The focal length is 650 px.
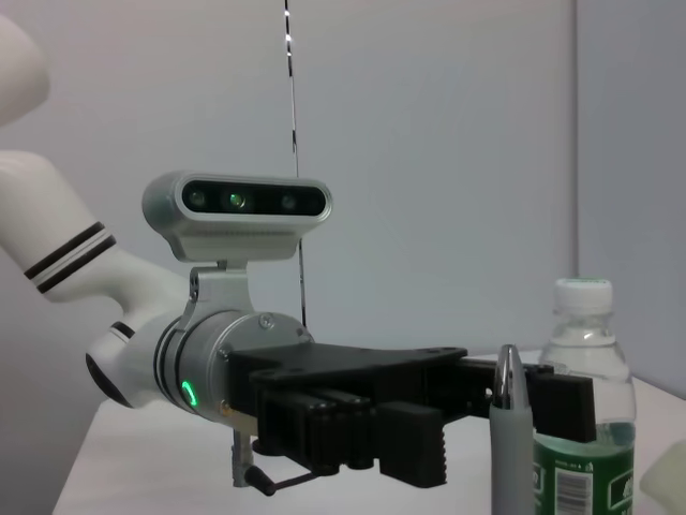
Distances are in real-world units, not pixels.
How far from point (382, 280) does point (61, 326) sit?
379 millimetres

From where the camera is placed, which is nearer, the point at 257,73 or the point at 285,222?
the point at 285,222

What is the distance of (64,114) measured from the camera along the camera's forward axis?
73.9cm

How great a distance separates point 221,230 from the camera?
0.978 ft

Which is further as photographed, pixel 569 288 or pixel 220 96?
pixel 220 96

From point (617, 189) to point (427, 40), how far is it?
0.285 metres

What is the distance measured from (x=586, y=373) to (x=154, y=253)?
53.9cm

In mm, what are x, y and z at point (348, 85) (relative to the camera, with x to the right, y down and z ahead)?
(-1, -210, 784)

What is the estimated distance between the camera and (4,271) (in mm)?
717

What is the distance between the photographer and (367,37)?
77.7 cm

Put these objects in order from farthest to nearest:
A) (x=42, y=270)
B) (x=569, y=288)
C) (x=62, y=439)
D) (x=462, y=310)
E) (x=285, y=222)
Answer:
(x=462, y=310), (x=62, y=439), (x=42, y=270), (x=569, y=288), (x=285, y=222)

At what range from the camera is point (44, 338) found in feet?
2.395

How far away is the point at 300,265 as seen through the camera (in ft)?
2.660

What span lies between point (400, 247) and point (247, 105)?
0.255 m

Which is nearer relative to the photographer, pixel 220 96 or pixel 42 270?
pixel 42 270

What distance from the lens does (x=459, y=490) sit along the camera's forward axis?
0.499 meters

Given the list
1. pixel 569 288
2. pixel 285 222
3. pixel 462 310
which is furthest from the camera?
pixel 462 310

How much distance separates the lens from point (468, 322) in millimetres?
851

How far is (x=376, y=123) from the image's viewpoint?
2.611 ft

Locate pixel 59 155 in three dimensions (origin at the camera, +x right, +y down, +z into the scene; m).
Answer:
(-0.329, -0.118, 0.743)

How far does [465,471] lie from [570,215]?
17.15 inches

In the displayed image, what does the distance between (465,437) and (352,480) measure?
12.7 cm

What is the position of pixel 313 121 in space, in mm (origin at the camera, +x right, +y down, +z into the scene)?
(-44, -166, 785)
